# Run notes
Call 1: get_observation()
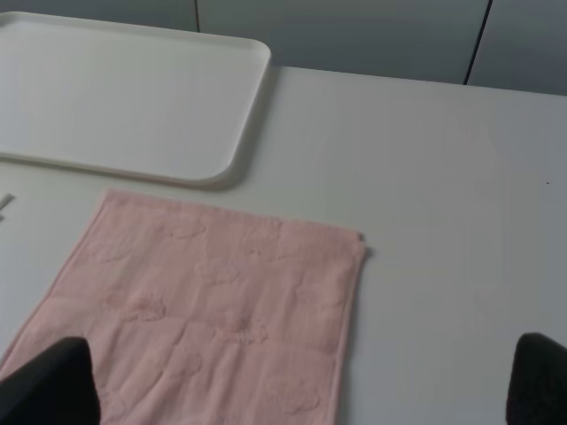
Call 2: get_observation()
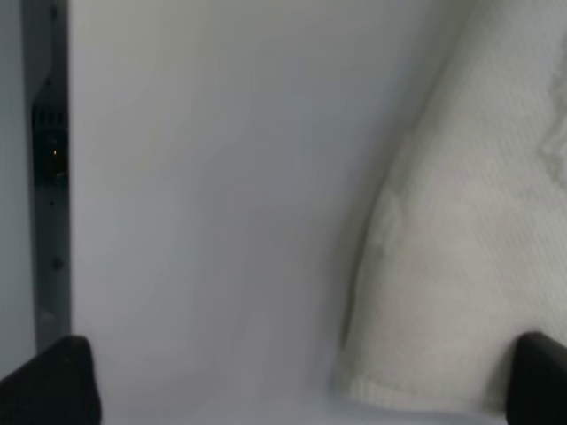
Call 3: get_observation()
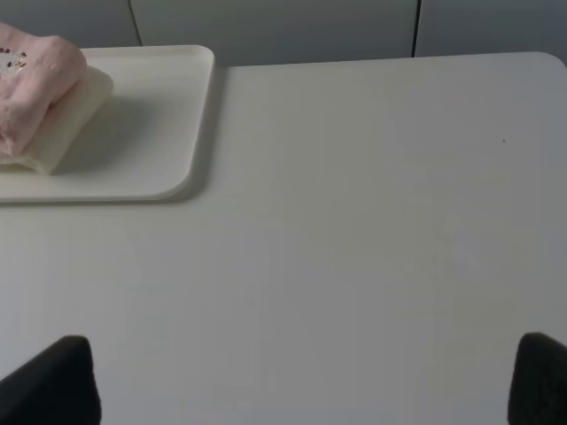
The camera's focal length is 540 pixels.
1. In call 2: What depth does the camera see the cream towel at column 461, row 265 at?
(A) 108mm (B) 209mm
(A) 108mm
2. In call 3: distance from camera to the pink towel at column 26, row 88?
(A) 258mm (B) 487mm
(B) 487mm
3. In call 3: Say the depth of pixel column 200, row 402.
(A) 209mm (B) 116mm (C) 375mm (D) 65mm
(C) 375mm
